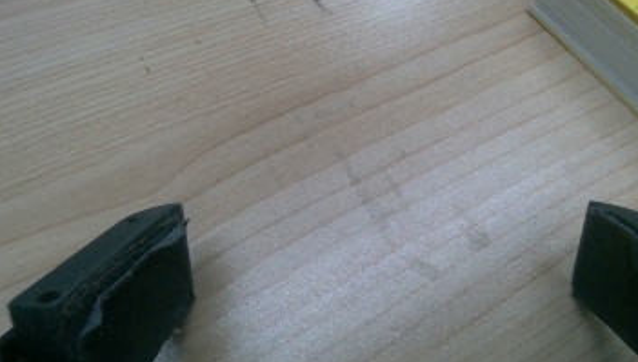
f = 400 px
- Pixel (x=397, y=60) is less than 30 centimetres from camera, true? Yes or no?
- Yes
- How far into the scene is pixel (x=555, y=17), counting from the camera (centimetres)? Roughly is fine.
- 13 centimetres
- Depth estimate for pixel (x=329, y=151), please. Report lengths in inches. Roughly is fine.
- 5 inches
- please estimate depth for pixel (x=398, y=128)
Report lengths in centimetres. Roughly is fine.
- 12 centimetres
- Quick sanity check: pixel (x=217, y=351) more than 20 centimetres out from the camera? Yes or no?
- No
